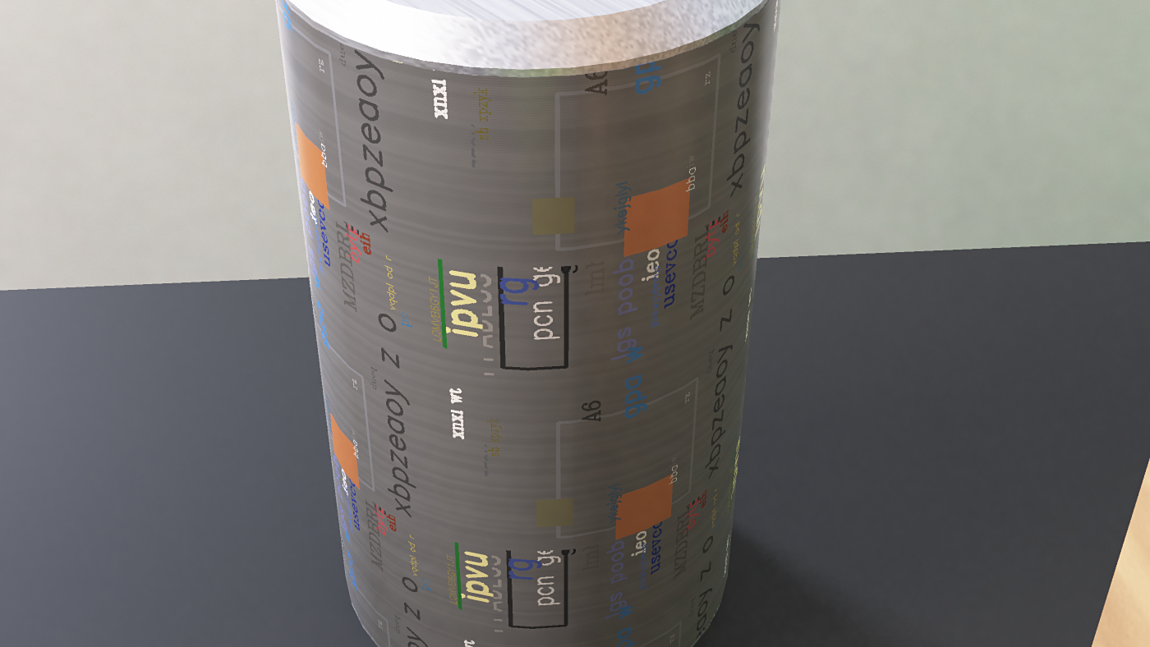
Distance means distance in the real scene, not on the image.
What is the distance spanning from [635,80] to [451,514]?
74 mm

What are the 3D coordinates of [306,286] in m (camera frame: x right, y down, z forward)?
(-0.058, -0.008, 0.346)

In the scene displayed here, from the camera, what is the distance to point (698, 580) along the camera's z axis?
253mm

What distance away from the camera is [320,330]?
0.231m

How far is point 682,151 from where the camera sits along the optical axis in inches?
7.71

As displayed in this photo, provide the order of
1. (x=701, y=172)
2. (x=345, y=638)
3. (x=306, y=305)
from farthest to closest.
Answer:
(x=306, y=305), (x=345, y=638), (x=701, y=172)

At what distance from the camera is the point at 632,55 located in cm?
18.4

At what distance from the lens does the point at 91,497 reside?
0.295 m

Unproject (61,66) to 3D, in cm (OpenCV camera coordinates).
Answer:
(-18.1, -9.0, 56.3)

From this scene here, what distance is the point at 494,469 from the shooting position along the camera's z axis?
221 mm

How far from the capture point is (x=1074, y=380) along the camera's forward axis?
32.2 cm

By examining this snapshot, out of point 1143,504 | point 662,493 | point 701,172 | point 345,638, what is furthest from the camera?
point 345,638

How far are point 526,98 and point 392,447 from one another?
0.064 m

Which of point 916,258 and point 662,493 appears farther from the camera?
point 916,258

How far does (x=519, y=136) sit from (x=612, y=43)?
15 mm

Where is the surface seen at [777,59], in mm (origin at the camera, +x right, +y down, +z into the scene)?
(74, -96, 584)

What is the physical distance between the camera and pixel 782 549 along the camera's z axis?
0.936 feet

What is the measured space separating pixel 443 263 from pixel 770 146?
16.55 inches

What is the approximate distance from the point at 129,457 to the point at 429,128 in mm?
141

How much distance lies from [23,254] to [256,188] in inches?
3.72

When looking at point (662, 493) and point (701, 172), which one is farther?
point (662, 493)

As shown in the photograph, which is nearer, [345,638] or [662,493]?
[662,493]

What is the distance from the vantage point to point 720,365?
22.7 centimetres
